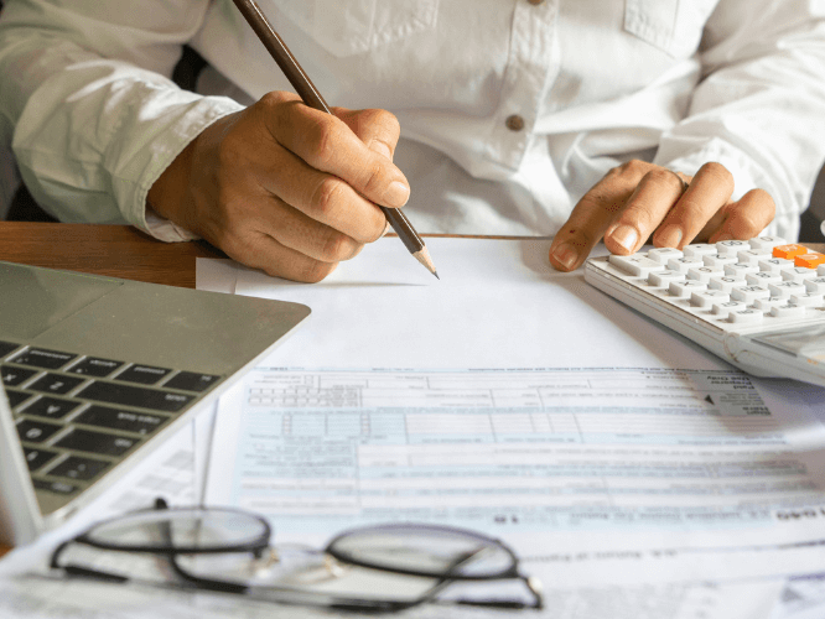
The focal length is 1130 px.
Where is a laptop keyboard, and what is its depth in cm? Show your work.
Location: (88, 409)
Edge pixels: (14, 415), (222, 379)
Apparent size = √((222 - 14)² + (415 - 379)²) = 211 px
True size ≈ 6.0 cm
Depth = focal length · true size / apparent size = 1130 · 6.0 / 211 = 32.1 cm
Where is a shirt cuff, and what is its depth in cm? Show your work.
Location: (161, 162)
Edge pixels: (133, 224), (207, 97)
Apparent size = √((207 - 133)² + (224 - 97)²) = 147 px
True size ≈ 6.7 cm
Depth = focal length · true size / apparent size = 1130 · 6.7 / 147 = 51.5 cm
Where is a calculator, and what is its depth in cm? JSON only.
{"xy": [783, 312], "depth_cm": 40.0}
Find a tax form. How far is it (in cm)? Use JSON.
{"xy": [529, 430], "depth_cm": 33.7}
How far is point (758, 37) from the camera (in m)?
0.706
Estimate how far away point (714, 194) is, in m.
0.517
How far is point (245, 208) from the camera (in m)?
0.463
